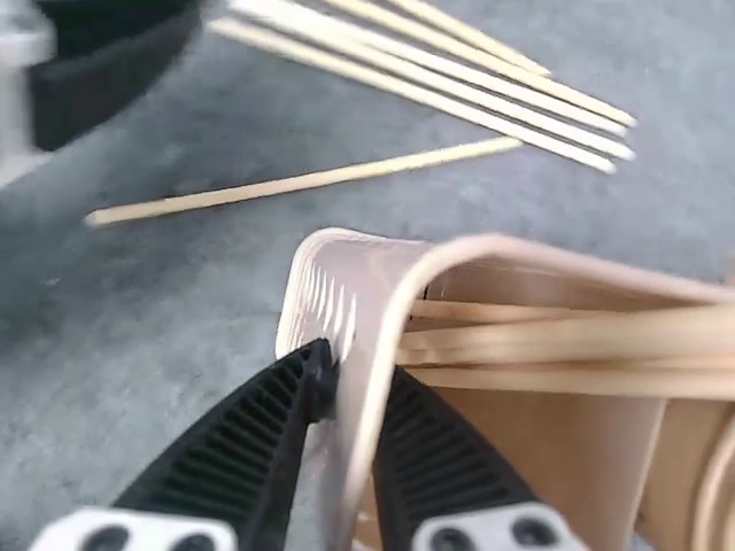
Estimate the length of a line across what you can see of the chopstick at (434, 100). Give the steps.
Actual span: about 21.3 cm
Edges: (214, 21), (613, 164)
Span in pixels = sqrt((613 - 214)^2 + (164 - 21)^2) = 424 px
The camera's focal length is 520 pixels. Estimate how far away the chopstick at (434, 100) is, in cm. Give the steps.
Depth = focal length * actual span / span in pixels = 520 * 21.3 / 424 = 26.1 cm
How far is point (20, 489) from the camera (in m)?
0.231
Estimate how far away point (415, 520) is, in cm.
8.0
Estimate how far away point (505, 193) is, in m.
0.270
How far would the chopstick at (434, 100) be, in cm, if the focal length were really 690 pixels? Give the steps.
Depth = focal length * actual span / span in pixels = 690 * 21.3 / 424 = 34.7 cm
